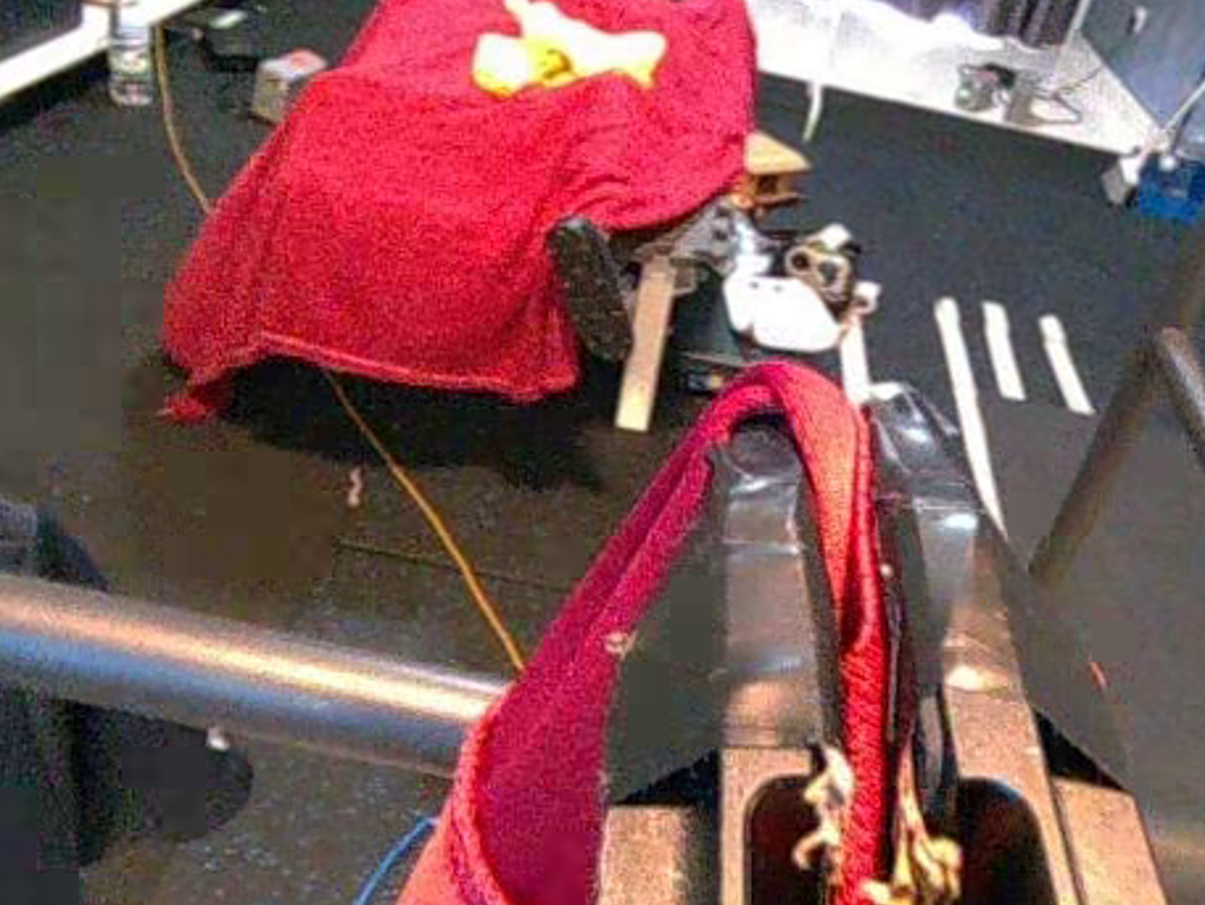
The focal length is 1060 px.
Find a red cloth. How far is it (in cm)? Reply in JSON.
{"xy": [375, 246], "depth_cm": 119.7}
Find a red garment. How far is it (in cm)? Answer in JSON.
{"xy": [504, 879], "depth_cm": 9.1}
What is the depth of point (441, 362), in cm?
123.4
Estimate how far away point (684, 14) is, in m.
1.55
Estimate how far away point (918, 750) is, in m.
0.07
